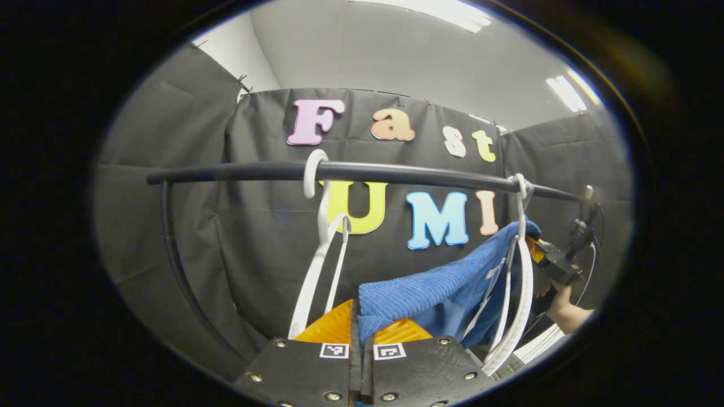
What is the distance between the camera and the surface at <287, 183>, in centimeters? 78.7 cm.
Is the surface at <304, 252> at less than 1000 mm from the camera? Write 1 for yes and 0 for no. 1
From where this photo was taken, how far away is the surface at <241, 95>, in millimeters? 778 mm.
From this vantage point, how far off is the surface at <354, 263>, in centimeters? 77.7 cm.
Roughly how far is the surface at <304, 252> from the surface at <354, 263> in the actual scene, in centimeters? 23.3 cm.
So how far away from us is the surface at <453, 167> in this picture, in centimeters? 96.3 cm.
